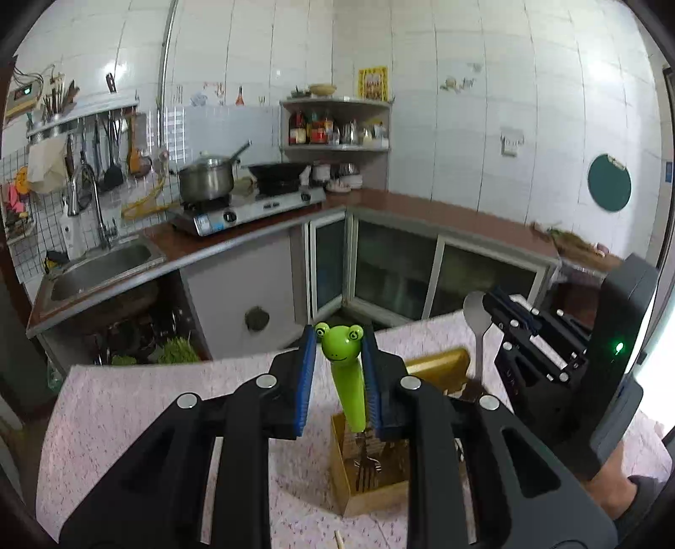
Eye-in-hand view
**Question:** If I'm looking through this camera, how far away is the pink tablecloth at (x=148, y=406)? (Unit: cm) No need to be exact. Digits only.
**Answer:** 27

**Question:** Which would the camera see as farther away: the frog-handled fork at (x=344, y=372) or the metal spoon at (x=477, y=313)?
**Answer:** metal spoon

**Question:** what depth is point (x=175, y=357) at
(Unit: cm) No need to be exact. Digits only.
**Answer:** 87

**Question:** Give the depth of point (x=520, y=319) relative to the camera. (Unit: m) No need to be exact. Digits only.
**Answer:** 0.16

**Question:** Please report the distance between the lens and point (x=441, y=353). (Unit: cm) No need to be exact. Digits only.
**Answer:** 21

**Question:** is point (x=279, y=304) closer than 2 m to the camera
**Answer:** Yes.

